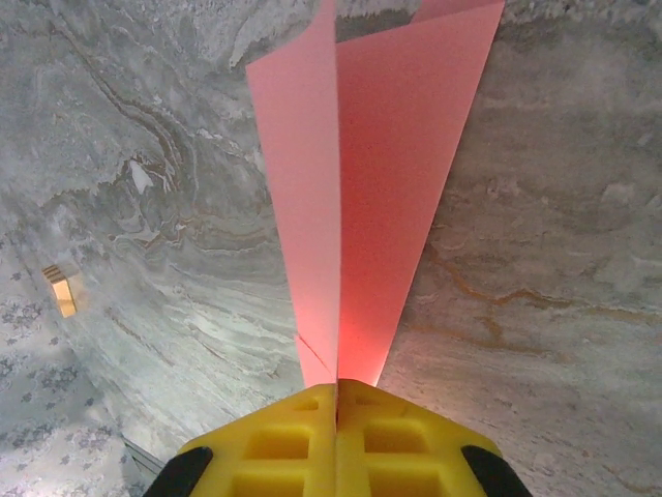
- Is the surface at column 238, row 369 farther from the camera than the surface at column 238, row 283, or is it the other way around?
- The surface at column 238, row 369
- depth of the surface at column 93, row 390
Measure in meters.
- ~0.656 m
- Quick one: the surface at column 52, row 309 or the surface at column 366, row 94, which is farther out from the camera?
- The surface at column 52, row 309
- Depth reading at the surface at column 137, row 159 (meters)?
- ~0.212 m
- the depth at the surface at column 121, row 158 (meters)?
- ~0.224 m
